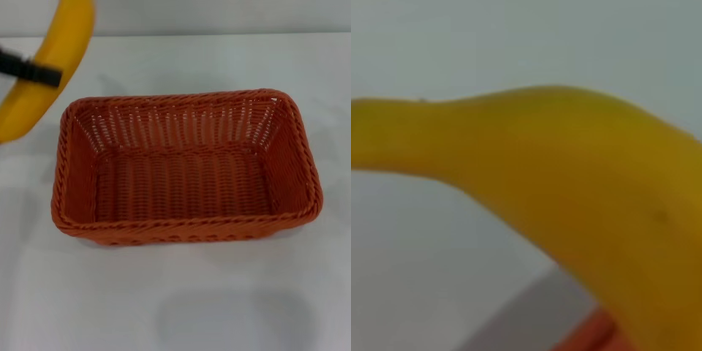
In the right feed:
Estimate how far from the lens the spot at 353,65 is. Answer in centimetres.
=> 52.3
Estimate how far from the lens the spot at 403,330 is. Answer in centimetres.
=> 43.7
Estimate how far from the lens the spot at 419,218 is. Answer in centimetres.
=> 47.8
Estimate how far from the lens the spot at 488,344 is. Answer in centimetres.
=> 44.8
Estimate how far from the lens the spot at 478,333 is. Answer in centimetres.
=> 45.0
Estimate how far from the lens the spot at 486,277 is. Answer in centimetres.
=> 47.1
